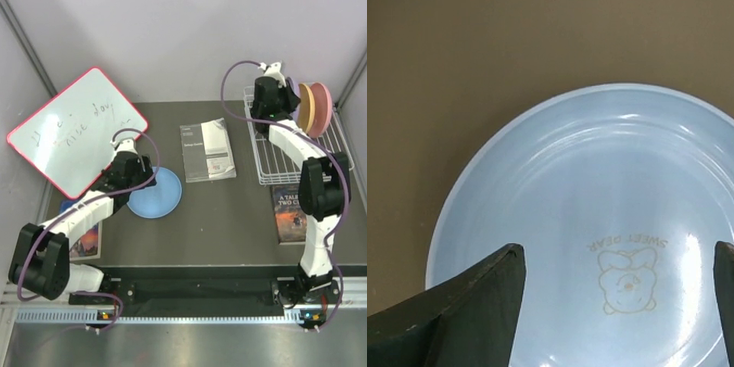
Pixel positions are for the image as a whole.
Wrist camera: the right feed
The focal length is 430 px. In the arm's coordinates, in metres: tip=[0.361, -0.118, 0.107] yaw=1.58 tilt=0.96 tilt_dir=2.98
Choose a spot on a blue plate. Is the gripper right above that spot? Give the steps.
Blue plate: at (621, 144)
Spot straight below the gripper: (584, 245)
Gap right in the picture ≈ 0.019 m
Gap up in the picture ≈ 0.054 m
Picture right, in the arm's axes = (cos(yaw), sin(yaw)) = (cos(1.58), sin(1.58)) = (-0.009, 1.000)
Picture up, in the arm's axes = (-sin(yaw), cos(yaw)) = (-1.000, -0.009)
Move = gap right · picture right + gap up · picture up = 0.019 · (-0.009, 1.000) + 0.054 · (-1.000, -0.009) = (-0.054, 0.019) m
Goal = tip + move = (0.361, -0.118) + (-0.054, 0.019) = (0.307, -0.099) m
Length of the move = √((-0.054)² + 0.019²) = 0.057 m
Lined up (within 0.02 m)? 0.057 ≥ 0.02, so no
